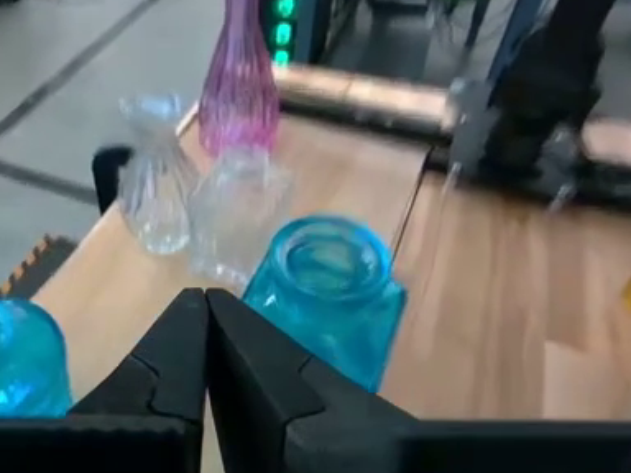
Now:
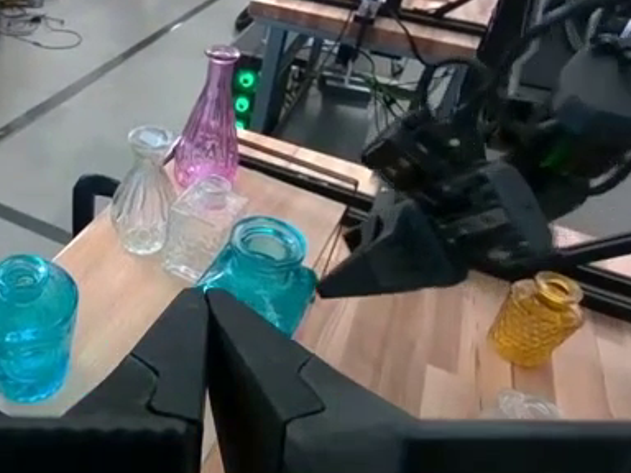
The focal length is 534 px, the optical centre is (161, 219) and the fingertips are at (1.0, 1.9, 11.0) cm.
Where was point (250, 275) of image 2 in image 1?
[308, 310]
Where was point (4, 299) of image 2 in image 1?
out of view
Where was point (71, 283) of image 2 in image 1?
[54, 329]
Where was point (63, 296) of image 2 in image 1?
[42, 350]
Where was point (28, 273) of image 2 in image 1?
out of view
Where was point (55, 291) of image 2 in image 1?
[29, 346]
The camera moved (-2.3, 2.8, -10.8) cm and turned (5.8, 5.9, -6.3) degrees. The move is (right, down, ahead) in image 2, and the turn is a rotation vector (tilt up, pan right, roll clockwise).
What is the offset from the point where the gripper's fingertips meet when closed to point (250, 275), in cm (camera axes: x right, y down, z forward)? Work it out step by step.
In image 1: (308, 310)
Lens distortion: small
Without the rotation = (308, 310) rotated by (-5.8, -5.9, 6.3) degrees = (239, 377)
Disparity in y = 377 - 275 = 102 px
Pixels from centre = 377 - 219 = 158 px
Depth = (focal length × move down - pixels from centre × move ahead) / disparity = (534 × 2.8 - 158 × (-10.8)) / 102 = (1495.2 - (-1706.4)) / 102 = 3201.6 / 102 = 31.4 cm
Right of the camera = (x - centre x) × depth / focal length = (250 - 161) × 31.4 / 534 = 5.2 cm
Down from the camera = (y - centre y) × depth / focal length = (275 - 219) × 31.4 / 534 = 3.3 cm
Offset = (right, down, depth) - fingertips = (5.2, 3.3, 31.4) - (1.0, 1.9, 11.0) = (4.2, 1.4, 20.4) cm
Is that point where the fingertips would close? no
